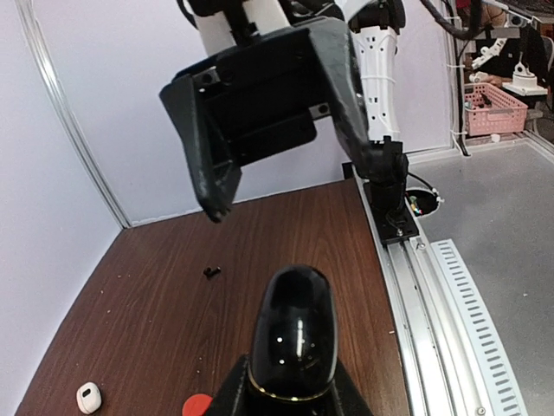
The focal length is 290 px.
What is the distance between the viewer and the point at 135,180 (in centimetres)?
78.3

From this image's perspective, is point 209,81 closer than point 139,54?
Yes

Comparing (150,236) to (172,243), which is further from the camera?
(150,236)

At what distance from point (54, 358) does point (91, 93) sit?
67.0cm

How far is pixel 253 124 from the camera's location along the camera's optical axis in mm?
162

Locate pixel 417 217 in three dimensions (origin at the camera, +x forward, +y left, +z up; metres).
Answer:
(0.494, -0.243, -0.002)

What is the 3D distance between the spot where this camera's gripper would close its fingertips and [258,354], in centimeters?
3.6

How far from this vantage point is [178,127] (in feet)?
0.379

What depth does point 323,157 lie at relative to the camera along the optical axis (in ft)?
2.344

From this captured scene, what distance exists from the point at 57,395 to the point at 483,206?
87.2 centimetres

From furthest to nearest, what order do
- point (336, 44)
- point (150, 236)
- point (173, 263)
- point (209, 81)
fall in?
point (150, 236) > point (173, 263) > point (209, 81) > point (336, 44)

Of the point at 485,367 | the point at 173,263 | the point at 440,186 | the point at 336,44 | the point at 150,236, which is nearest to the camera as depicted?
the point at 336,44

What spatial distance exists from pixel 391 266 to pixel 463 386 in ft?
0.722

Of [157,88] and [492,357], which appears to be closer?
[492,357]

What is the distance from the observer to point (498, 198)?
0.461m

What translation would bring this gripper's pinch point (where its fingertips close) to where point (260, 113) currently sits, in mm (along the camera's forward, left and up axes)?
(65, 15, 112)

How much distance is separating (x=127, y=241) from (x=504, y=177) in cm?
96.7

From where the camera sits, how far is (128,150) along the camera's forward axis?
2.390ft

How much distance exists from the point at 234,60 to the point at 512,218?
523 mm

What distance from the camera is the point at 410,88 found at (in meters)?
0.595

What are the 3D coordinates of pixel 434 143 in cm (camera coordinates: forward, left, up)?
(66.6, -38.7, 18.9)

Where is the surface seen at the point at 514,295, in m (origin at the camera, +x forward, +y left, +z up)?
(0.304, -0.316, -0.108)

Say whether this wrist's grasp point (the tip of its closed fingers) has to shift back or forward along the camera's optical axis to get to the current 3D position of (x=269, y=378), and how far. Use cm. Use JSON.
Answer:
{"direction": "back", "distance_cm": 3.4}

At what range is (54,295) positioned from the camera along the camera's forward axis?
54.5 cm

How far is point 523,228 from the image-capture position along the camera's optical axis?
15.19 inches

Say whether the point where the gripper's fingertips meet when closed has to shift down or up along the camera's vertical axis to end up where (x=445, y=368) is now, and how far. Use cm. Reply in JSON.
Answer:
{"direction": "down", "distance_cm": 12.2}

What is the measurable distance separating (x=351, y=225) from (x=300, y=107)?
0.402 meters
